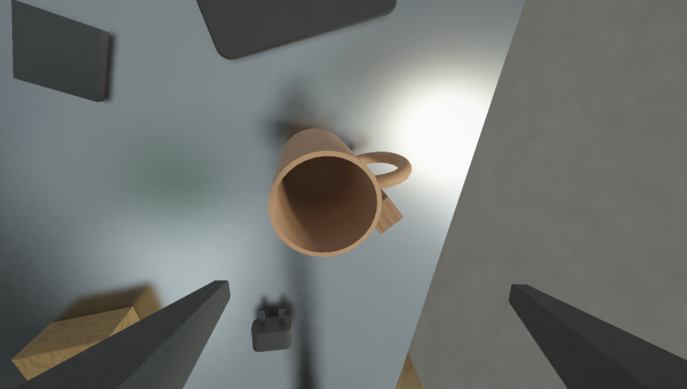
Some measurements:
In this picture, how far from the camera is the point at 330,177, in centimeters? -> 27.3
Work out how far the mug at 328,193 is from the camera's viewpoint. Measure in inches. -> 10.8
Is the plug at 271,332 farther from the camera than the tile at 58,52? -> Yes
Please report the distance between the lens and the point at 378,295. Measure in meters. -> 0.339
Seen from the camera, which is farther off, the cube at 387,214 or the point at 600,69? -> point at 600,69
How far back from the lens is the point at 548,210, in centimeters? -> 58.3
